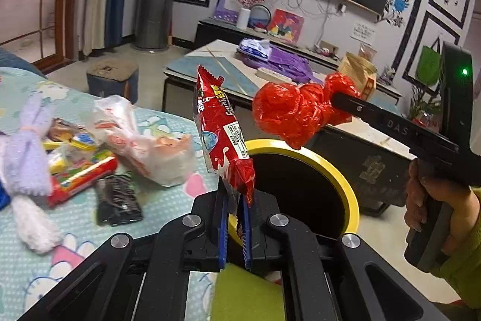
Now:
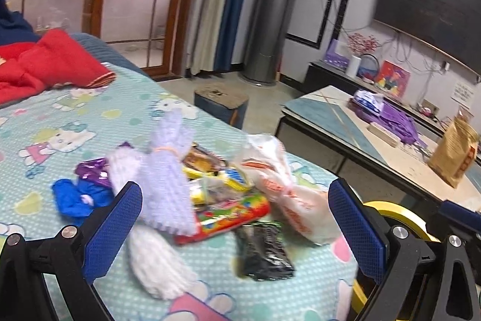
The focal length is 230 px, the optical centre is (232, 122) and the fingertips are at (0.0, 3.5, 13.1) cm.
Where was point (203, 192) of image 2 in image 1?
[63, 158]
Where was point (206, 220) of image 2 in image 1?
[64, 180]
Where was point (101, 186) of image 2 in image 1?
out of view
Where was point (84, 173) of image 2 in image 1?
out of view
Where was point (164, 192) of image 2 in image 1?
[22, 161]
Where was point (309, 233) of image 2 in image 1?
[153, 177]
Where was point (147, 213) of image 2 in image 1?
[12, 180]
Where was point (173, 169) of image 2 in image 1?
[32, 143]
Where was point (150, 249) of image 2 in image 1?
[22, 211]
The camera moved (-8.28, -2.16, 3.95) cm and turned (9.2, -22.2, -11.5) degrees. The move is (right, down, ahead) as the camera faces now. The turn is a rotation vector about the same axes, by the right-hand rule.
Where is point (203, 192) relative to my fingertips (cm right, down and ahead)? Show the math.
In image 1: (63, 158)
Lens distortion: too large to triangulate
Depth ~ 22.5 cm
Right of the camera ~ -2.9 cm
Down from the camera ~ 7.1 cm
Offset = (right, down, depth) - fingertips = (-2.9, 7.1, 22.5) - (0.0, 3.5, 13.1) = (-2.9, 3.6, 9.4) cm
If I closed now, would that point be between the fingertips? no
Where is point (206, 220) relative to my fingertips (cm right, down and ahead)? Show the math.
In image 1: (64, 180)
Lens distortion: too large to triangulate
Depth ~ 19.0 cm
Right of the camera ~ -2.3 cm
Down from the camera ~ 8.7 cm
Offset = (right, down, depth) - fingertips = (-2.3, 8.7, 19.0) - (0.0, 3.5, 13.1) = (-2.3, 5.2, 5.9) cm
If I closed now, would that point be between the fingertips? no
